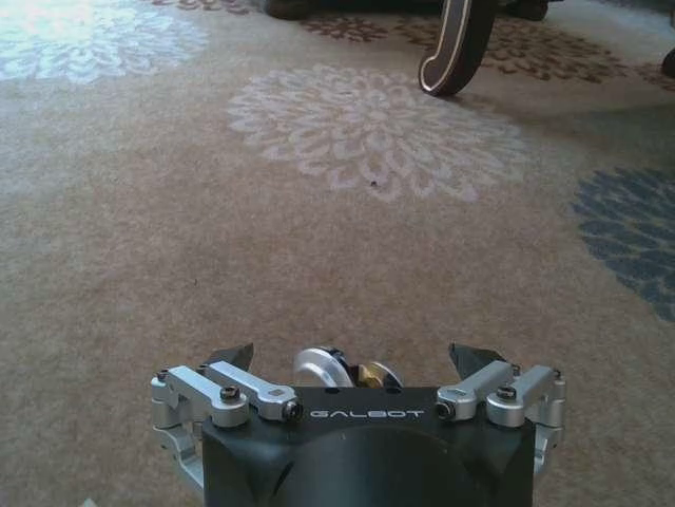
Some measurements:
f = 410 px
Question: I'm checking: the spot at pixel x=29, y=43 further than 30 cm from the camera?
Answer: Yes.

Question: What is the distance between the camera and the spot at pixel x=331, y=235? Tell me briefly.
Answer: Looks like 40.6 cm.

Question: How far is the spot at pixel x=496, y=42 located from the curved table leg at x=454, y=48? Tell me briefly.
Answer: Straight line: 49.5 cm.

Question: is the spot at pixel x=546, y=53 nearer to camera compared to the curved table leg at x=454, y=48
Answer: No.

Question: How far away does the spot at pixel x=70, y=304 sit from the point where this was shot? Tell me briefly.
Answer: Around 31.2 cm.

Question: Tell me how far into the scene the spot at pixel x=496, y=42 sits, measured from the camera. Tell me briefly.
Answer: 104.0 cm.

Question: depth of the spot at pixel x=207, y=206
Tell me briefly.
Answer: 42.0 cm.

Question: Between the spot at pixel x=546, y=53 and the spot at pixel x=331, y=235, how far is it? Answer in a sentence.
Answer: They're about 93.2 cm apart.

